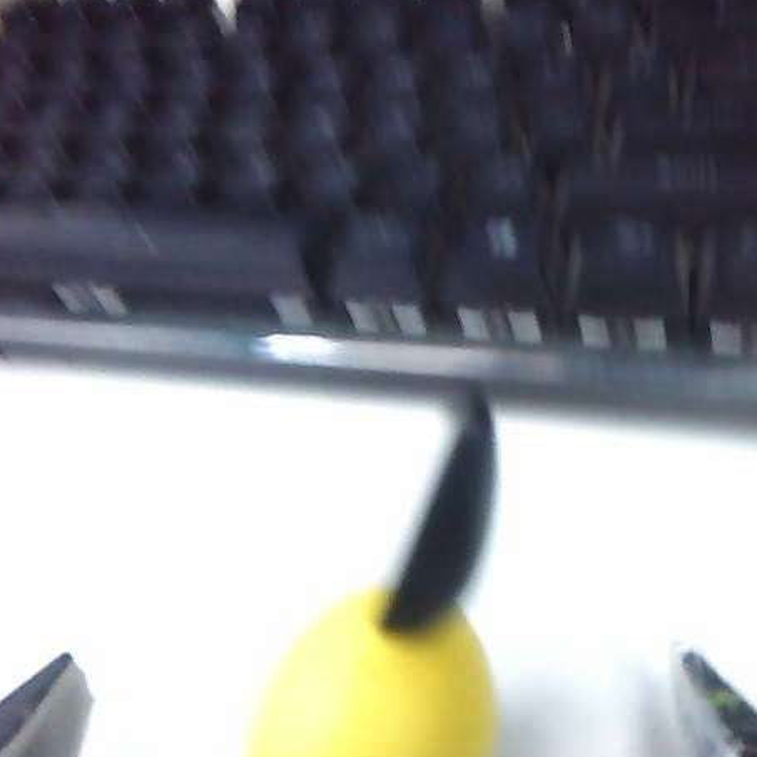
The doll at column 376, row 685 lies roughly 1.8 centimeters from the fingertips.
